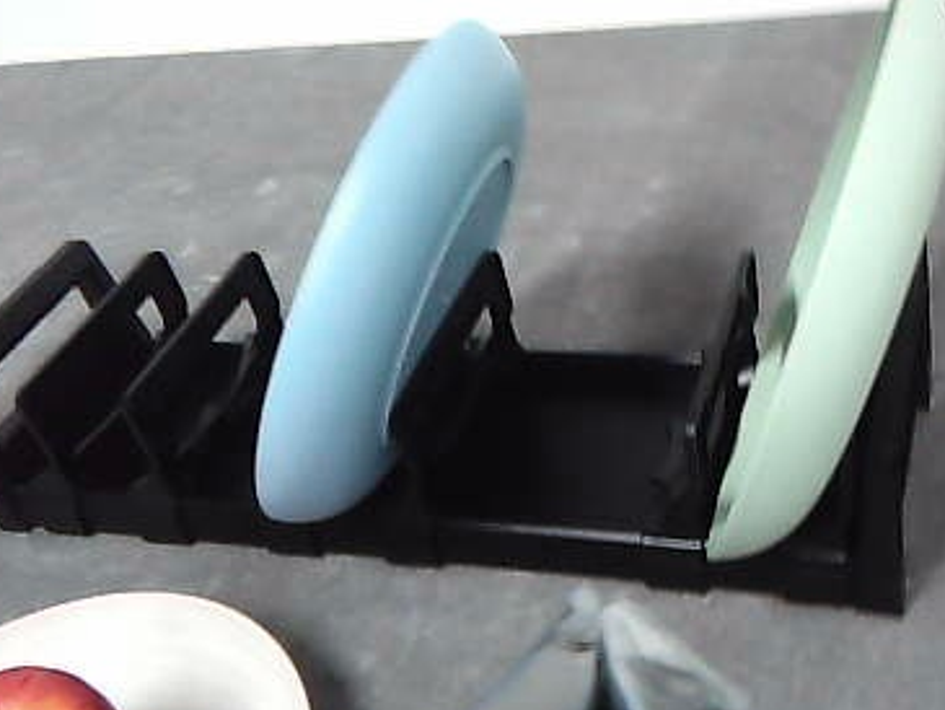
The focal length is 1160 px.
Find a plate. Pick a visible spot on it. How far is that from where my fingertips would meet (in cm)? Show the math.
Where the fingertips would meet: at (602, 634), depth: about 13.4 cm
Plate: at (418, 206), depth: about 35.6 cm
Ahead = object depth - fingertip depth = 35.6 - 13.4 = 22.2 cm
Right of the fingertips: about -5.6 cm
Down from the fingertips: about -8.8 cm
Straight-line distance = sqrt(ahead^2 + right^2 + down^2) = sqrt(22.2^2 + (-5.6)^2 + (-8.8)^2) = 24.5 cm
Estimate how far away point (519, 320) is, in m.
0.58
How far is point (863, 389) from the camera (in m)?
0.32
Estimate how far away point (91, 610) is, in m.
0.45
